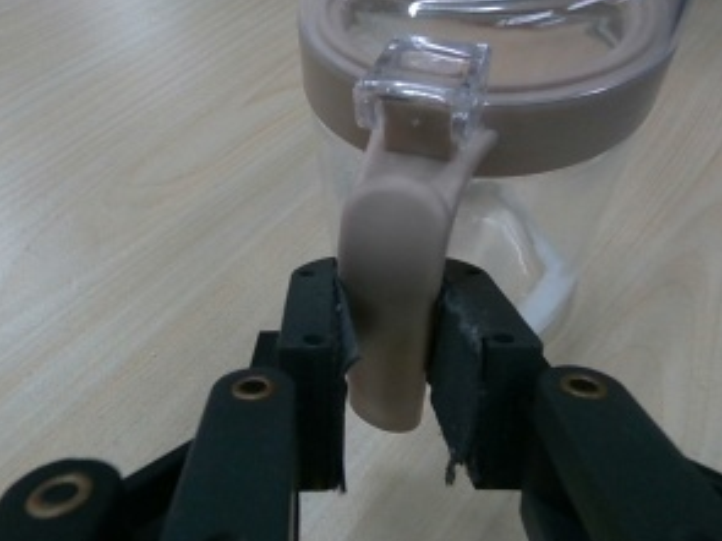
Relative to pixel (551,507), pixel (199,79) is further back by 20 cm.
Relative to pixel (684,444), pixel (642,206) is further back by 5 cm.
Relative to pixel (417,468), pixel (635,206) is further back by 6 cm.
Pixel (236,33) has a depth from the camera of 30 cm.
